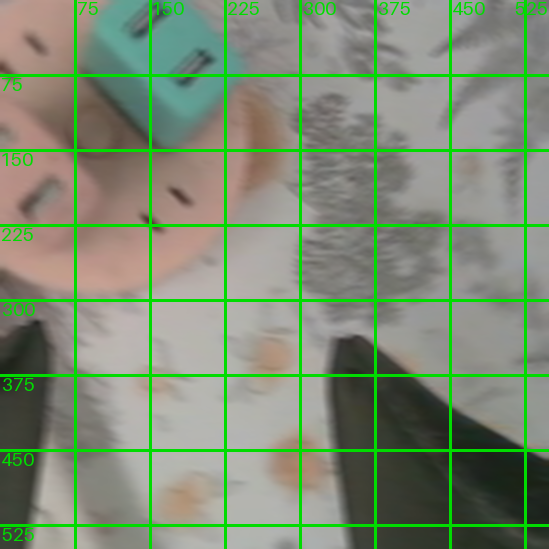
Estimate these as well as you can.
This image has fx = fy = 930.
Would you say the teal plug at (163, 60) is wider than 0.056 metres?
No.

